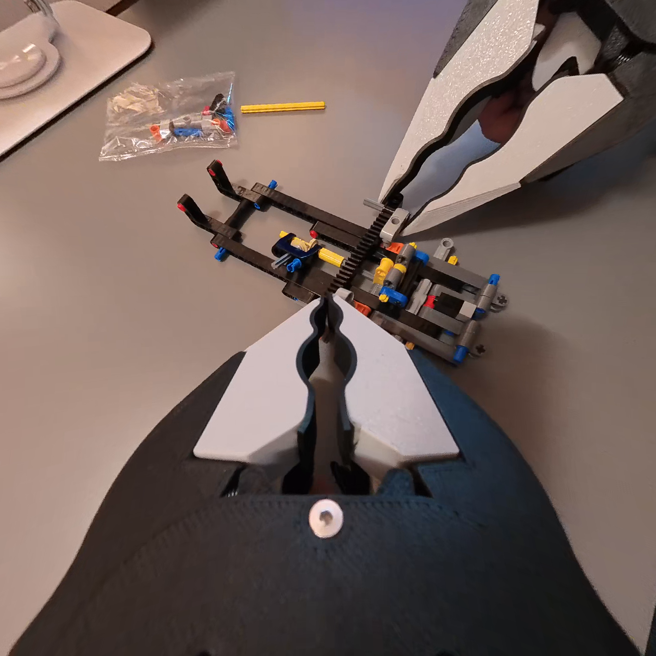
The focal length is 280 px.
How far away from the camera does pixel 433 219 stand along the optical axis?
0.533 feet

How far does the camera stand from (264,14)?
0.939 feet

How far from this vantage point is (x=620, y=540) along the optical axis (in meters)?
0.126

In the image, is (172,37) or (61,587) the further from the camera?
(172,37)

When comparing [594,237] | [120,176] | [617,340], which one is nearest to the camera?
[617,340]

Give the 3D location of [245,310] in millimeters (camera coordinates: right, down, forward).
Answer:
(-52, -11, 175)

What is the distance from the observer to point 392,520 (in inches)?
1.93

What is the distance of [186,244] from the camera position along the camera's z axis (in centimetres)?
19.4

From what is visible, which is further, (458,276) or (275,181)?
(275,181)

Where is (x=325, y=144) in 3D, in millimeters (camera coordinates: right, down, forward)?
(-2, -147, 221)

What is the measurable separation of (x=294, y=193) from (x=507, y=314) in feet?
0.546

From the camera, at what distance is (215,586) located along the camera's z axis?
42 millimetres

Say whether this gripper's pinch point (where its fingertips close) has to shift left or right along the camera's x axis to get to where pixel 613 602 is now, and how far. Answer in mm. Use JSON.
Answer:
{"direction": "right", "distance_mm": 123}

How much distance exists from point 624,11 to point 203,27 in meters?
0.356

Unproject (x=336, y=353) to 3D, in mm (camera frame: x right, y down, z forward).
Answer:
(3, 10, 108)

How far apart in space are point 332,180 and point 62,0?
42.7 centimetres

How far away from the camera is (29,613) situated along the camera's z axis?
0.419 feet

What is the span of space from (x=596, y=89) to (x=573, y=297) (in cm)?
10.3

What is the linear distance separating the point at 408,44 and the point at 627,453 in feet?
1.168

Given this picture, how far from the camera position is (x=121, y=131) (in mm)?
229

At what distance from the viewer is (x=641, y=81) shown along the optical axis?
0.351ft

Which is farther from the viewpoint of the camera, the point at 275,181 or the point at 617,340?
the point at 275,181

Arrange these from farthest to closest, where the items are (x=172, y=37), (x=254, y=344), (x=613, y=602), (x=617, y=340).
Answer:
(x=172, y=37), (x=617, y=340), (x=613, y=602), (x=254, y=344)

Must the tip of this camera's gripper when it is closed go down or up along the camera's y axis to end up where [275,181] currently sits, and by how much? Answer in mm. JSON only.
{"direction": "up", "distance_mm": 91}

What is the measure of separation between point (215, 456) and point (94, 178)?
0.884 ft

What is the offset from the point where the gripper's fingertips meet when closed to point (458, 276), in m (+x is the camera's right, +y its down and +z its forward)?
(0.076, -0.014, 0.009)

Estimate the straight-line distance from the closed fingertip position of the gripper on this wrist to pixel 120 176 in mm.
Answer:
208
